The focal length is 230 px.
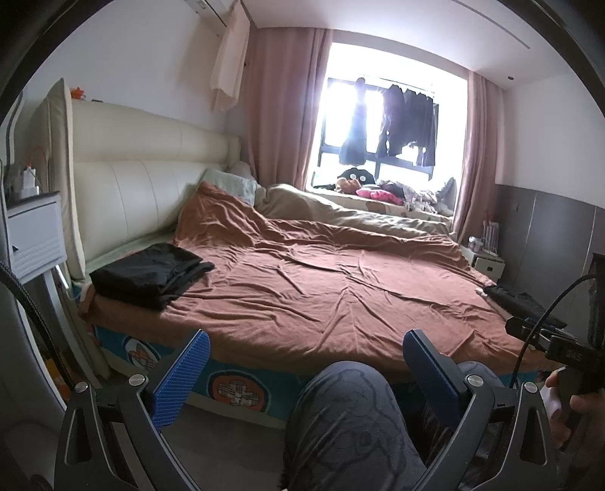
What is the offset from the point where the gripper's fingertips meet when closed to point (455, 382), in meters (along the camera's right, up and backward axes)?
(0.056, -0.010, 0.067)

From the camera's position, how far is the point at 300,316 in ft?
1.699

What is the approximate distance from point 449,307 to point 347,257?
1.742ft

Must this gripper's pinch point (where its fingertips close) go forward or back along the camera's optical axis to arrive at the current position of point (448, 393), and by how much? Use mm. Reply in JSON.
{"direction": "back", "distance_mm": 67}

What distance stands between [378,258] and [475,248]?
1.188 meters

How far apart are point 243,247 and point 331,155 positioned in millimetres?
2008

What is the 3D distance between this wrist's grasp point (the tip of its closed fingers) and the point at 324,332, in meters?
0.364

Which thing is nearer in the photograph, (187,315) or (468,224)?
(187,315)

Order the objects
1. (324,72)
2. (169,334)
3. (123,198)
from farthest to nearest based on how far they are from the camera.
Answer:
(324,72) > (123,198) > (169,334)

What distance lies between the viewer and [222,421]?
0.547 m

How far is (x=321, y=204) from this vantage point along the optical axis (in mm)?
1547

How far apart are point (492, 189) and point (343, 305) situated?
2171mm

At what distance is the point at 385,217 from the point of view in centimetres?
154.5

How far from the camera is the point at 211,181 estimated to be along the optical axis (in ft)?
4.348

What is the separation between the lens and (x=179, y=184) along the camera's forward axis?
1106mm

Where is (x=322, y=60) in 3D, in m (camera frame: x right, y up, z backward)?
(0.159, 1.733, -1.461)

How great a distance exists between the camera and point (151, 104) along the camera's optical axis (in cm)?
84.5

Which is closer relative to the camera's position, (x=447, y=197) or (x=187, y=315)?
(x=187, y=315)

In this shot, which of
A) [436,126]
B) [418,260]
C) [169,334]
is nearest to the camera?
[169,334]

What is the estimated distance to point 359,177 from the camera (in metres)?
2.458

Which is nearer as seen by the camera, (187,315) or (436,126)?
(187,315)

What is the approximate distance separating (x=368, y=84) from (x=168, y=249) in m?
2.597

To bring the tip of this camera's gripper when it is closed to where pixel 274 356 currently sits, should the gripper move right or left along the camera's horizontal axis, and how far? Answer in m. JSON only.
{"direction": "left", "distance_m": 0.055}

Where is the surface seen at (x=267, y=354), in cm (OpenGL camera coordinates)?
(-6.9, -17.6, -40.6)

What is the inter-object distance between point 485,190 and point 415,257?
53.48 inches

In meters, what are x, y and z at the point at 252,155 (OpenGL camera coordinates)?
(-0.451, 0.910, -1.838)

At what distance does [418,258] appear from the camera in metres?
1.183
